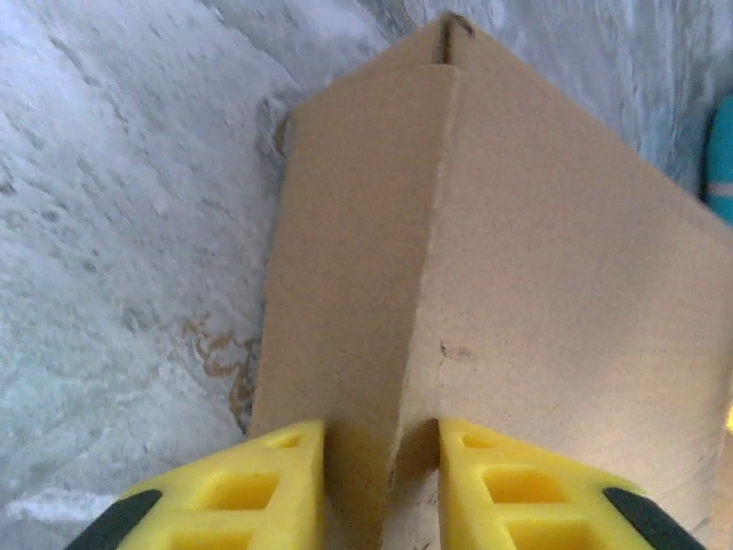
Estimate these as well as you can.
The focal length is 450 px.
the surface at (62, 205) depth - 9 cm
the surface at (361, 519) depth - 9 cm
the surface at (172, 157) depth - 10 cm
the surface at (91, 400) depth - 10 cm
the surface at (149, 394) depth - 11 cm
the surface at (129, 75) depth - 9 cm
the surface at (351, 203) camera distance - 10 cm
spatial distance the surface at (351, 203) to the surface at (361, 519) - 6 cm
